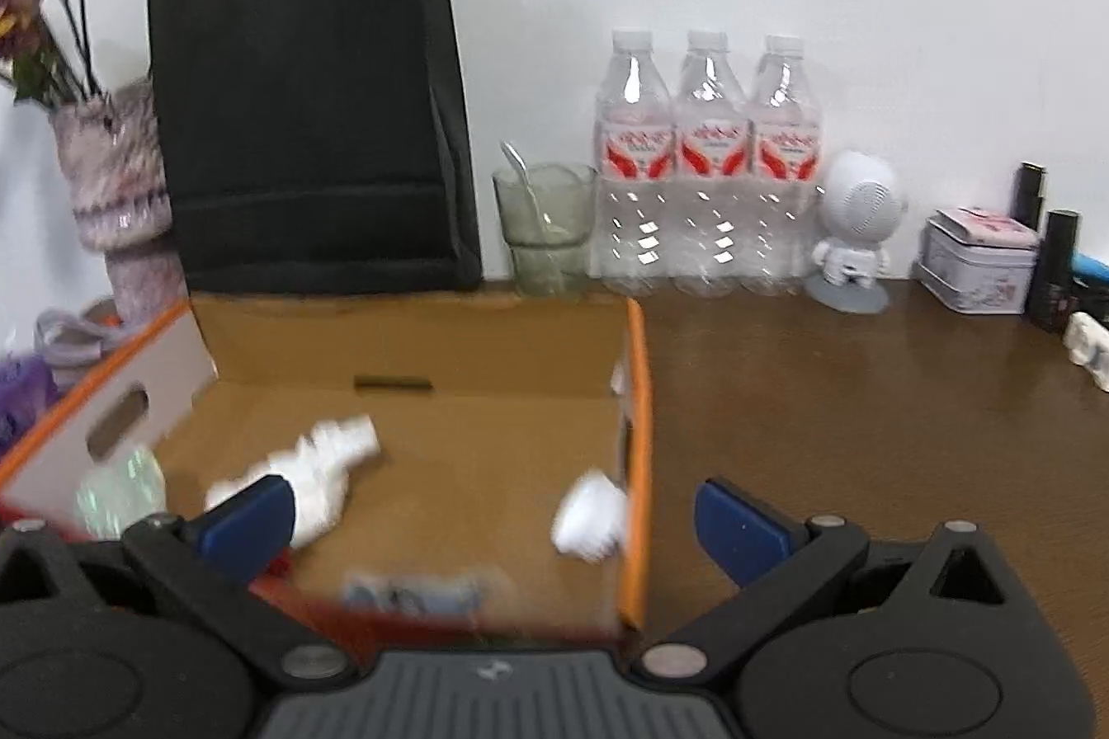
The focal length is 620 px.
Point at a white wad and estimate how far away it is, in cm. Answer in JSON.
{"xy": [590, 517], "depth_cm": 27.7}
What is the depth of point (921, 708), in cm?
4.0
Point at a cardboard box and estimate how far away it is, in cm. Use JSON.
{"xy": [412, 394], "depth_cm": 41.8}
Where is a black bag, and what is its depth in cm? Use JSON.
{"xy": [308, 114], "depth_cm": 42.6}
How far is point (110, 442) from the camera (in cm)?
33.7
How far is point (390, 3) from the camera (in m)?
0.374
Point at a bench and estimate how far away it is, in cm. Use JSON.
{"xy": [824, 402], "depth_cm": 36.9}
